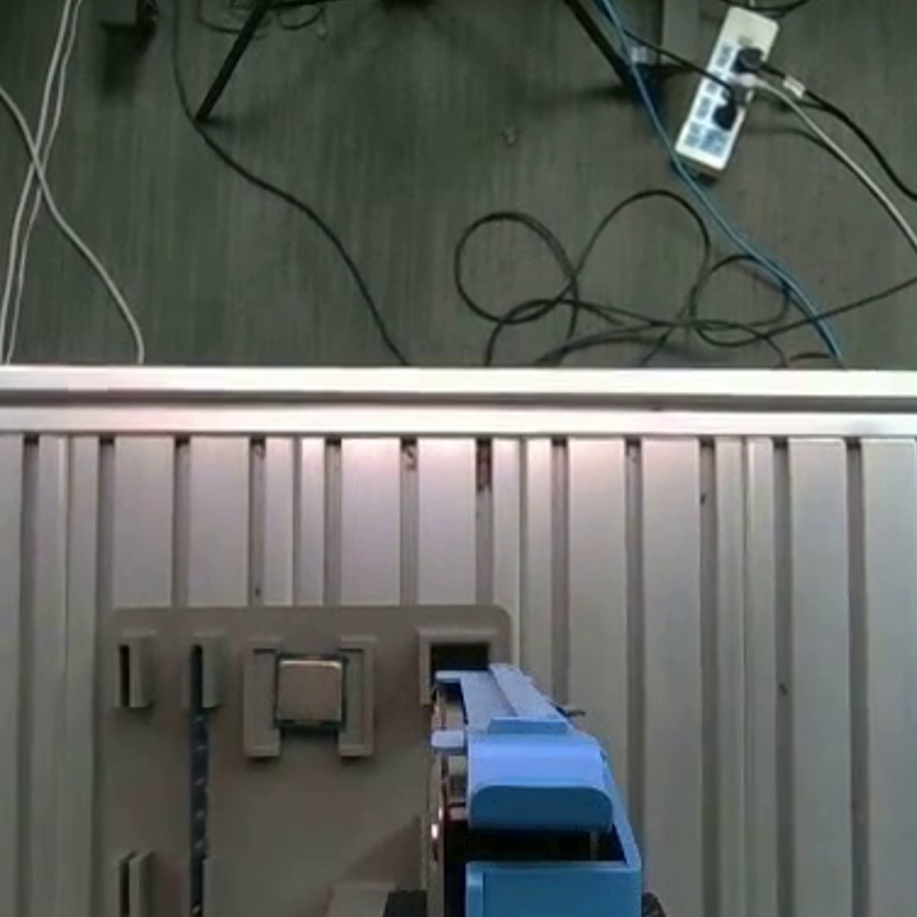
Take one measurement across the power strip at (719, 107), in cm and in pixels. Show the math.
True size ≈ 24.3 cm
Edges: (697, 167), (755, 14)
Size in pixels = √((755 - 697)² + (167 - 14)²) = 164 px
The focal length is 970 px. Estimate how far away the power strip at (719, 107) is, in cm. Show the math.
Distance = focal length · true size / size in pixels = 970 · 24.3 / 164 = 143.7 cm
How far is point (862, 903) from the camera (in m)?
0.51
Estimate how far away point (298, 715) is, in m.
0.49
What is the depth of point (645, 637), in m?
0.52
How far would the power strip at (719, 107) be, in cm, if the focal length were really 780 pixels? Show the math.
Distance = focal length · true size / size in pixels = 780 · 24.3 / 164 = 115.6 cm
